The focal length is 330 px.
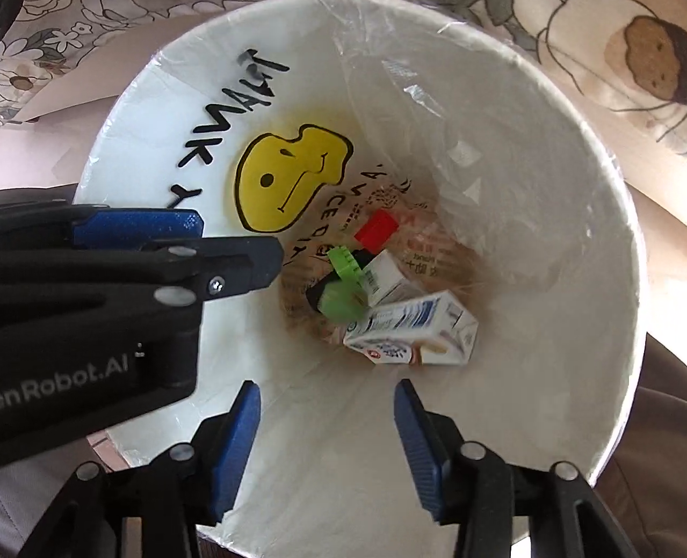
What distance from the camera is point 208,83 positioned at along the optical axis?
0.128m

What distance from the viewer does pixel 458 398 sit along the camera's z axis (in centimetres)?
19.5

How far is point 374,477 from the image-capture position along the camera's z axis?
0.167 m

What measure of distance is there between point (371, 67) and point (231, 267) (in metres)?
0.096

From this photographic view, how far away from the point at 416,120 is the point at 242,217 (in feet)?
0.478

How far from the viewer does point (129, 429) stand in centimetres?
13.8

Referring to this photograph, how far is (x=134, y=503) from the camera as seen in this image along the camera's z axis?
0.054 metres

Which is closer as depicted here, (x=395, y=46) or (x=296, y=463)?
(x=395, y=46)

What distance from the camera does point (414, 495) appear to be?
14.3 centimetres

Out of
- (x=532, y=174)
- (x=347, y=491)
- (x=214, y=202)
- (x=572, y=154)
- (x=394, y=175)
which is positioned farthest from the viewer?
(x=394, y=175)

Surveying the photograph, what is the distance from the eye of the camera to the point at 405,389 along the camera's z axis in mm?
108

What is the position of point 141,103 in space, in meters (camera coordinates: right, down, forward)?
(-0.091, -0.084, 0.116)

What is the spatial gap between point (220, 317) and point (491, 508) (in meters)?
0.231

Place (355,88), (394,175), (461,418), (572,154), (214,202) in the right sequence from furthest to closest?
1. (394,175)
2. (214,202)
3. (461,418)
4. (355,88)
5. (572,154)

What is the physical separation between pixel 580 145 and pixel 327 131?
0.474 ft

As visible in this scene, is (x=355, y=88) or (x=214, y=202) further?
(x=214, y=202)

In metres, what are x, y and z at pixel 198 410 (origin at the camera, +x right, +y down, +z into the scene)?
(-0.093, 0.083, 0.185)

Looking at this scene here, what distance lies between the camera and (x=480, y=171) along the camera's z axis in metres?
0.135

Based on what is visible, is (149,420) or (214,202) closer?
(149,420)

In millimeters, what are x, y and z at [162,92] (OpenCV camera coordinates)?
(-82, -90, 119)

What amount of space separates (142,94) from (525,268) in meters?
0.201

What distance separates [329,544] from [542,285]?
0.523 feet

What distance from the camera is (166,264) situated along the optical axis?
6.4 cm
